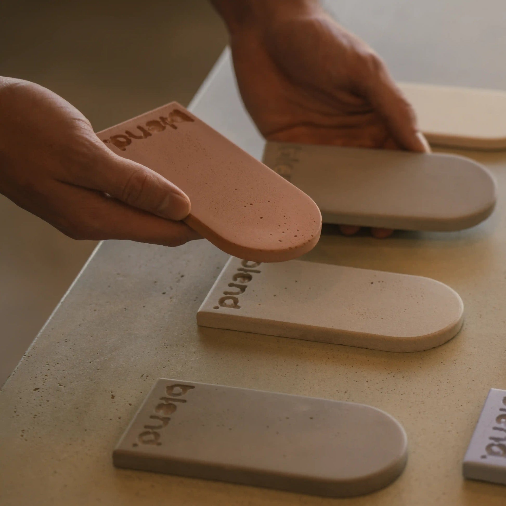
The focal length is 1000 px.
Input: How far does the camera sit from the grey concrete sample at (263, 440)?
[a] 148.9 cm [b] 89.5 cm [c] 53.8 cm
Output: [c] 53.8 cm
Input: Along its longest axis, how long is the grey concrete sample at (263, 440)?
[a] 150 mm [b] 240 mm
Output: [a] 150 mm
